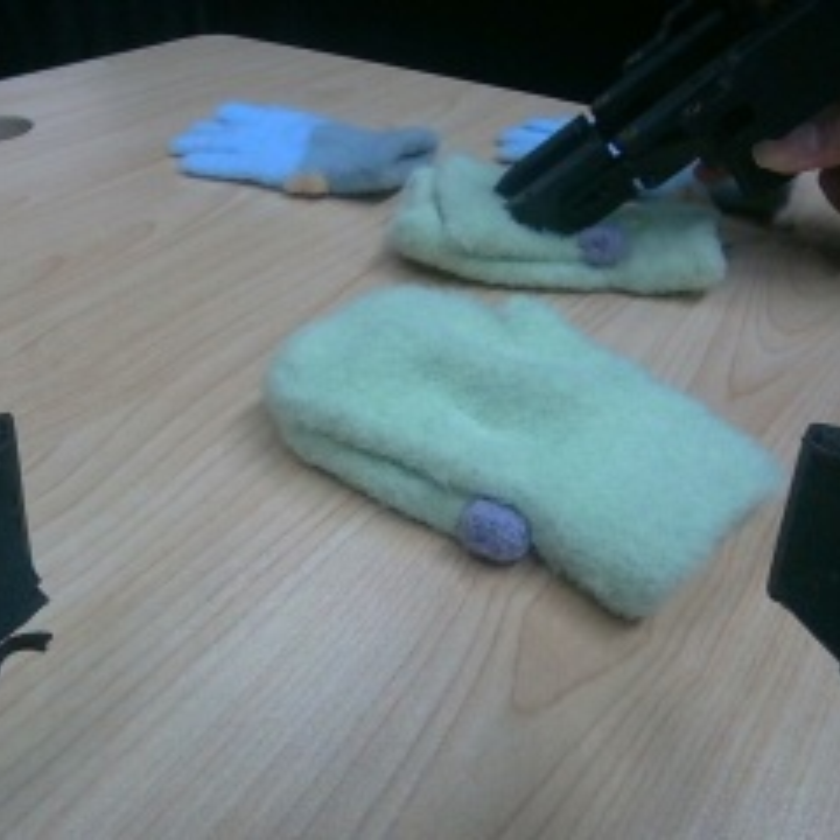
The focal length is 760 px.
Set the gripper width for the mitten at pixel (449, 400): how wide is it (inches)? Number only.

4.1

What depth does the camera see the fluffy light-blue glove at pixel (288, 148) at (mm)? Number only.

354

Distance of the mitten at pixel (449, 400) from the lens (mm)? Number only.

181

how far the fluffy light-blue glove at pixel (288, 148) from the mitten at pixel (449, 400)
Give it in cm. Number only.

21.7

